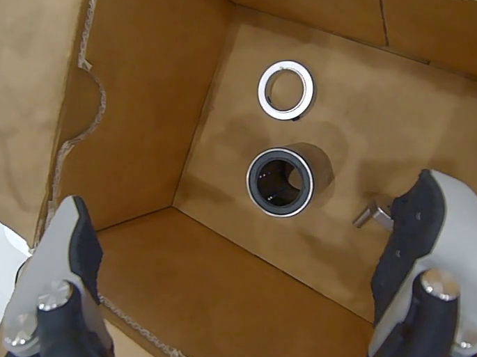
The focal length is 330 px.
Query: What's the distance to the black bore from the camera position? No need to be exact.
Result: Looks like 272mm.
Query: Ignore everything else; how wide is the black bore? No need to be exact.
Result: The black bore: about 49mm.
